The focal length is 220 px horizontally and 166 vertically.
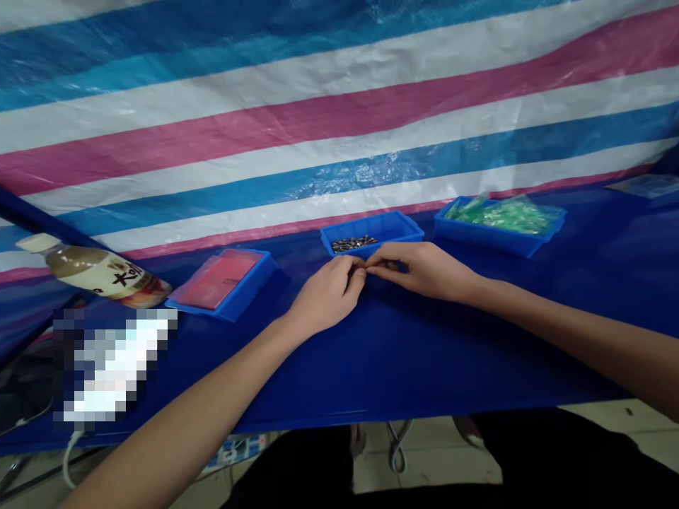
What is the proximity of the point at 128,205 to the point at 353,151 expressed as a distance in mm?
457

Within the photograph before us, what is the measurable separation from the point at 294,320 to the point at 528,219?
356 mm

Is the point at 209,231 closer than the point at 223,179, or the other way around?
the point at 223,179

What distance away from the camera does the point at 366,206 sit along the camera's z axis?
1.545 ft

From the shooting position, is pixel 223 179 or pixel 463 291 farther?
pixel 223 179

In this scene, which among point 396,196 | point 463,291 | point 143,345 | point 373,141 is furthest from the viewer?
point 396,196

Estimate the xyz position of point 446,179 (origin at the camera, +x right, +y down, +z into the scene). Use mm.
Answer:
(212, -196, 443)

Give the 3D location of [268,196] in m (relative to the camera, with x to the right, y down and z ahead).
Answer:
(-0.149, -0.160, 0.468)

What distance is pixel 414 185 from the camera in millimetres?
451

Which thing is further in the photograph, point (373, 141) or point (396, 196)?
point (396, 196)

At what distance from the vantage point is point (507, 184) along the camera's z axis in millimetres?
436

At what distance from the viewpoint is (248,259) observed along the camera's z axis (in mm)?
361

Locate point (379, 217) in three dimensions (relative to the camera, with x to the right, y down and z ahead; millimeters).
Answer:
(71, -86, 395)

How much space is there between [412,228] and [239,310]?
30.6 centimetres

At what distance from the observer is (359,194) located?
0.458 m

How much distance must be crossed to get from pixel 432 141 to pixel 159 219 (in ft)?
1.894

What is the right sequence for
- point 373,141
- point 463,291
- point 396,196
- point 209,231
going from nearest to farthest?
1. point 463,291
2. point 373,141
3. point 396,196
4. point 209,231

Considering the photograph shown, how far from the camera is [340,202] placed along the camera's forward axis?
465mm

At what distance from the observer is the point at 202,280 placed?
13.01 inches

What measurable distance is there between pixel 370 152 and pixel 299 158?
135 millimetres

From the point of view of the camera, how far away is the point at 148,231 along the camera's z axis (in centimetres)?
48.6

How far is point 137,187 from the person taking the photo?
407mm

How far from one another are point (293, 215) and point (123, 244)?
39.6 centimetres
